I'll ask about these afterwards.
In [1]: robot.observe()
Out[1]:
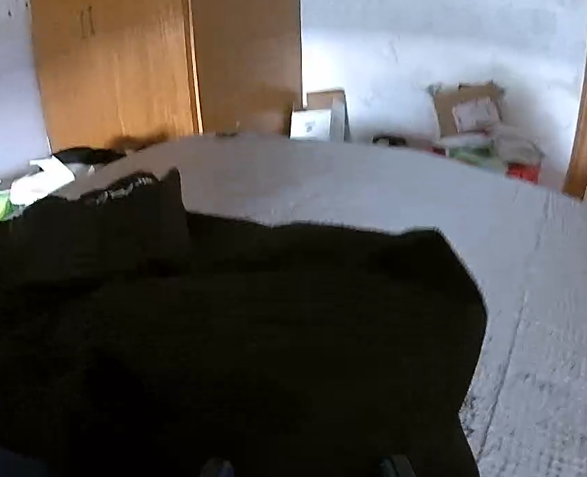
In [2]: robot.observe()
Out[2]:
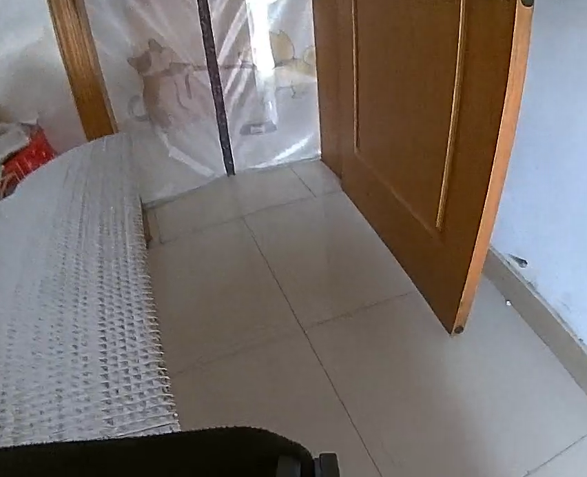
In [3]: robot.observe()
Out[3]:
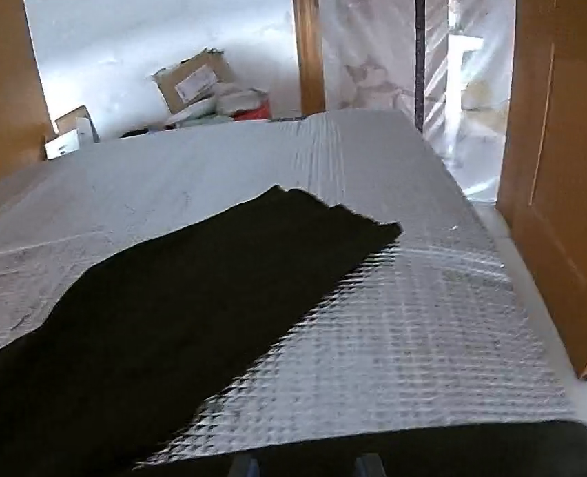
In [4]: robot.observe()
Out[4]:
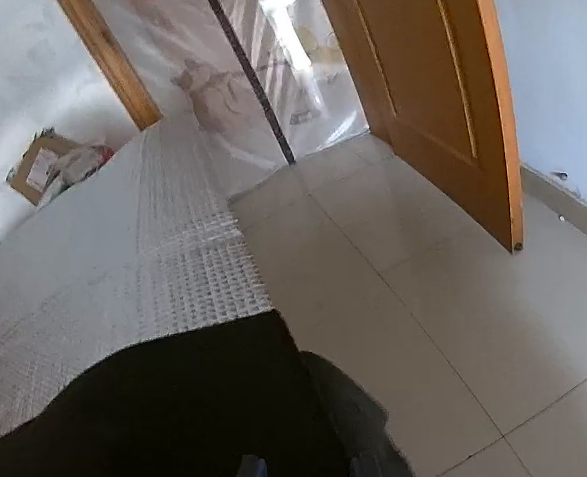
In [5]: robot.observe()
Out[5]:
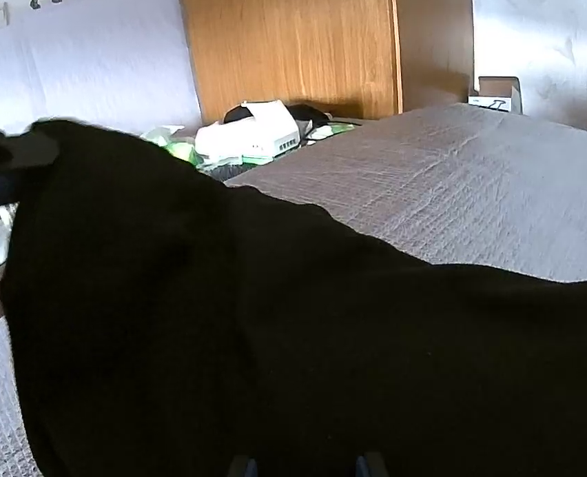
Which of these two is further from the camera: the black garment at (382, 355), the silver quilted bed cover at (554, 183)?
silver quilted bed cover
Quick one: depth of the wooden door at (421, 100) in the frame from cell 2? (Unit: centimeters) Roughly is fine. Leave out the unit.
93
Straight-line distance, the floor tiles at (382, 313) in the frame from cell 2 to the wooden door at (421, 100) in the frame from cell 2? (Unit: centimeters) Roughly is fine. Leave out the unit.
55
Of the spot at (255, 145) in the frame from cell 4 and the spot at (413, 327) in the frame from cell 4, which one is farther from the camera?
spot at (255, 145) in the frame from cell 4
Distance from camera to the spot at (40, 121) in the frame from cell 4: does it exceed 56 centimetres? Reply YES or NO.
YES.
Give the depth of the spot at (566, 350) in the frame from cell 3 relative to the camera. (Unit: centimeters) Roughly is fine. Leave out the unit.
102
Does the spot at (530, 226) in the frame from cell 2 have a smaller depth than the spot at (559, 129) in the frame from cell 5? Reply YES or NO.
NO.
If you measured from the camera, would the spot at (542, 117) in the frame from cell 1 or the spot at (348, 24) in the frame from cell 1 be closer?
spot at (542, 117) in the frame from cell 1
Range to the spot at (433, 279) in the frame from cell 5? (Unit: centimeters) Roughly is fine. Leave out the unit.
17
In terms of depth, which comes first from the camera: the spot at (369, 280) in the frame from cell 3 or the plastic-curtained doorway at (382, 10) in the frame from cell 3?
spot at (369, 280) in the frame from cell 3
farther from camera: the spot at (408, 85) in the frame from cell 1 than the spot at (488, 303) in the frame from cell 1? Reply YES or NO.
YES.
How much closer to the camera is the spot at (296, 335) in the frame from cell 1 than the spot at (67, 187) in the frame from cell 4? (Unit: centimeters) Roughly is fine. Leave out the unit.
104
